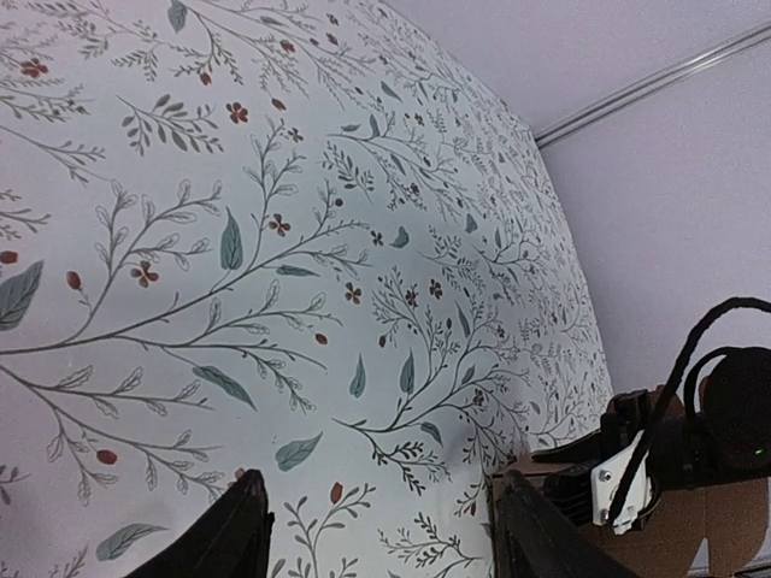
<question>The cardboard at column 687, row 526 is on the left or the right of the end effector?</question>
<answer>Right</answer>
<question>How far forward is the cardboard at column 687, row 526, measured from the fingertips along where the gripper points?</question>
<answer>5.4cm</answer>
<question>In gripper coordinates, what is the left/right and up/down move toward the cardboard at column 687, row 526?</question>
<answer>23.0cm right and 17.0cm down</answer>
